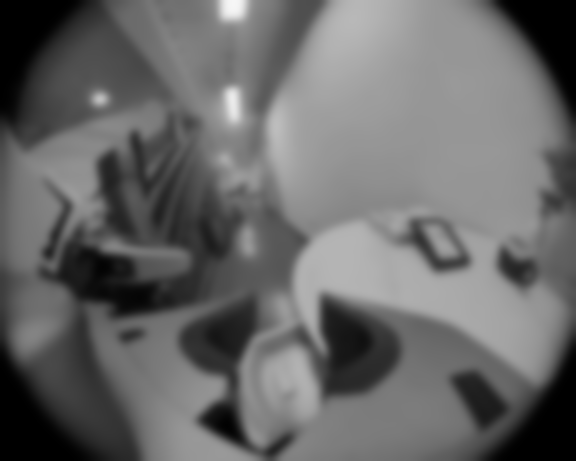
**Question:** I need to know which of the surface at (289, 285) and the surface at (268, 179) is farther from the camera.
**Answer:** surface at (268, 179)

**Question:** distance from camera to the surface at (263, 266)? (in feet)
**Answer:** 5.1

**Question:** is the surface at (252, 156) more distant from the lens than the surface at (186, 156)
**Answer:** Yes.

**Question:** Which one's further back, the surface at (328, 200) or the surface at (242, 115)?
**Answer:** surface at (242, 115)

